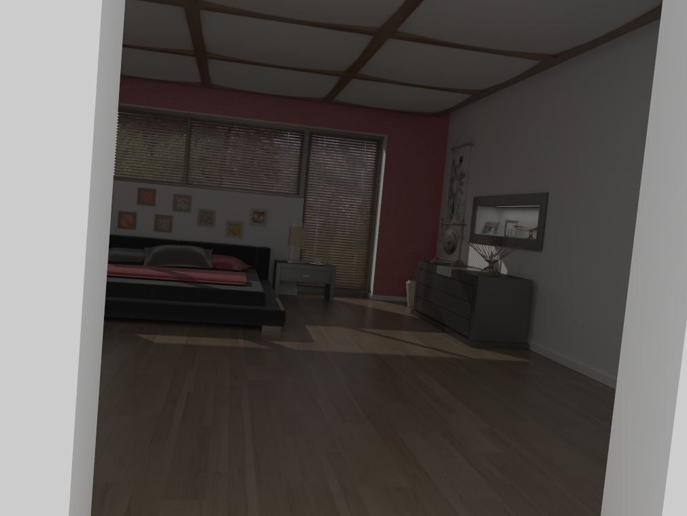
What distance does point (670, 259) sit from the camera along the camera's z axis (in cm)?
134

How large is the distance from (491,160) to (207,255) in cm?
323

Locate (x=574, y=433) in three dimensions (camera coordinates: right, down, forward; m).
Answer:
(1.17, 0.89, 3.07)

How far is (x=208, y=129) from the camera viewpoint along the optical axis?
7.42 meters

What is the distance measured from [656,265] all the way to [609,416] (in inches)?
93.6

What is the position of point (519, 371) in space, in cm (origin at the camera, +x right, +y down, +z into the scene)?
(128, 82, 438)

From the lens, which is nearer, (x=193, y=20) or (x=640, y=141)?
(x=640, y=141)

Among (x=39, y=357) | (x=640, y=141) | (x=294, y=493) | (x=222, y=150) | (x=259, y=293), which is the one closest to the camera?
(x=39, y=357)

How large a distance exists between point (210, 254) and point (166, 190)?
1.06m

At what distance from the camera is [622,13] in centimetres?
366

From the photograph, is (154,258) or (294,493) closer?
(294,493)

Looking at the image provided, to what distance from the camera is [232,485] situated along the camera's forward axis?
214 centimetres

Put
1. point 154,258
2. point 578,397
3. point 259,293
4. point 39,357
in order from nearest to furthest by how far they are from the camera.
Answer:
point 39,357 → point 578,397 → point 259,293 → point 154,258

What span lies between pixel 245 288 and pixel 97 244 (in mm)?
4092

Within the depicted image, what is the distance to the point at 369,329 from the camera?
18.1 feet

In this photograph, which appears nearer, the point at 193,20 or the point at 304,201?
the point at 193,20

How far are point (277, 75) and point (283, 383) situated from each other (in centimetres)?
358

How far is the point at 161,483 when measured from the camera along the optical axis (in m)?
2.10

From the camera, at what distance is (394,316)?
254 inches

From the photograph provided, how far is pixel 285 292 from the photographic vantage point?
7.43 metres

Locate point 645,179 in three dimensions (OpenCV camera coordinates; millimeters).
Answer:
(718, -187, 1435)

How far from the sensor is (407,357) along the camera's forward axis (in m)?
4.51

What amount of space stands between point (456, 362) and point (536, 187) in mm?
1909
